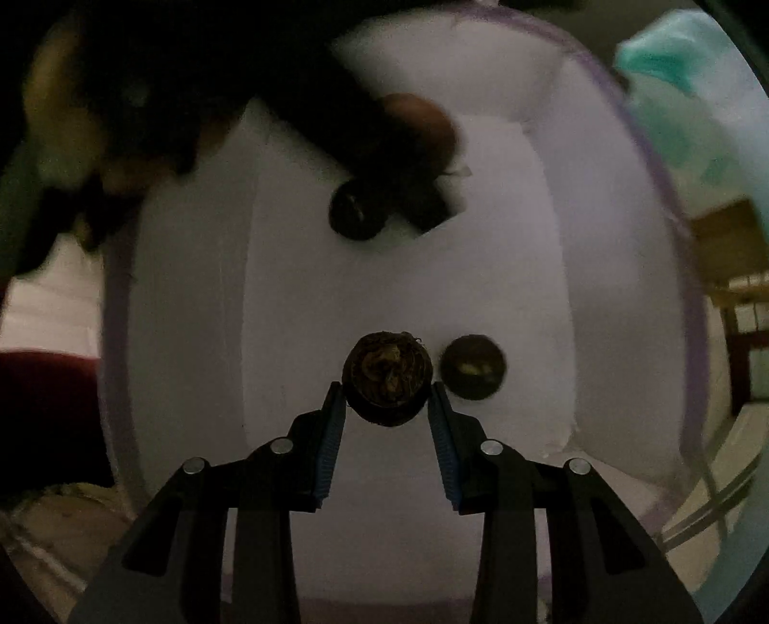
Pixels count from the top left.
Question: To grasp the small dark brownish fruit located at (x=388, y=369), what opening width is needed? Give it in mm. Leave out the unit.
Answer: 35

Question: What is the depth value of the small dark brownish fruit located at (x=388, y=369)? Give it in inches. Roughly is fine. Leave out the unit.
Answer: 4

